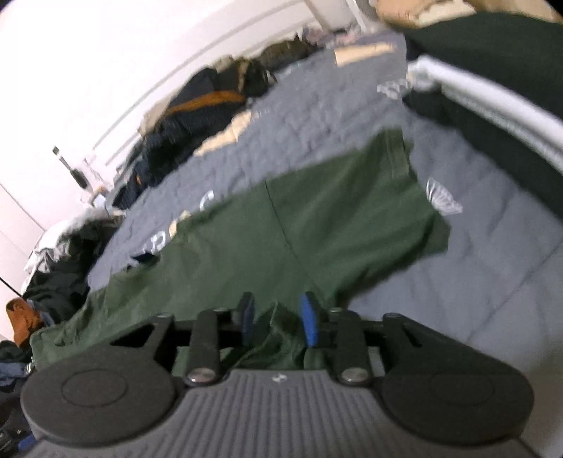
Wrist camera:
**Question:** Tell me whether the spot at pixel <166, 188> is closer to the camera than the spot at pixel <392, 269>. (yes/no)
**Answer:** no

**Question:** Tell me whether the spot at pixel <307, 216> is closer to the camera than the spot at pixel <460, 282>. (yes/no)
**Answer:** no

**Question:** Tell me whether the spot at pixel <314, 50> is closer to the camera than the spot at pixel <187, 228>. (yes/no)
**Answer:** no

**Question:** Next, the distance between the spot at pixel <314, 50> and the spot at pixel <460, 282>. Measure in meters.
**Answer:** The distance is about 1.191m.

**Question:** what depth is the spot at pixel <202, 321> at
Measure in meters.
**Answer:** It's about 0.088m away.

